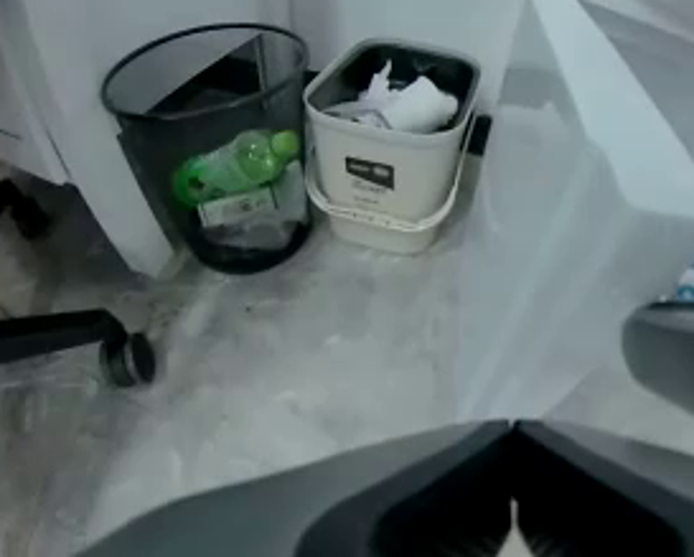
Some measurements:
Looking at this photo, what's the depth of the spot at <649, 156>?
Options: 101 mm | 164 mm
101 mm
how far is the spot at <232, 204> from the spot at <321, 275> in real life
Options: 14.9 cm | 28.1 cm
14.9 cm
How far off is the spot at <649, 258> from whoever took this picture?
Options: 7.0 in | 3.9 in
3.9 in
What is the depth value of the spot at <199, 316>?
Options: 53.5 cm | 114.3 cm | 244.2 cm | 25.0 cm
53.5 cm
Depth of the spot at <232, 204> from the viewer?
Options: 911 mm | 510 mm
510 mm
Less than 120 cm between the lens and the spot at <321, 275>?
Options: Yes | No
Yes
